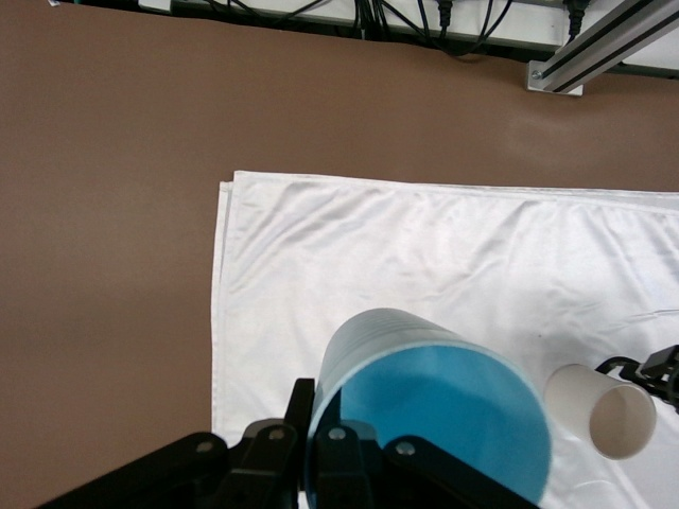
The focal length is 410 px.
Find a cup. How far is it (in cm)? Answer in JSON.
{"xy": [607, 410], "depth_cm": 51.1}
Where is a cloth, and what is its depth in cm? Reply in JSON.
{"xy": [553, 278], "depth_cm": 56.6}
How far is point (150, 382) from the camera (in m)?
0.518
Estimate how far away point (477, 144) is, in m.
0.556
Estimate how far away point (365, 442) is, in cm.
12.1
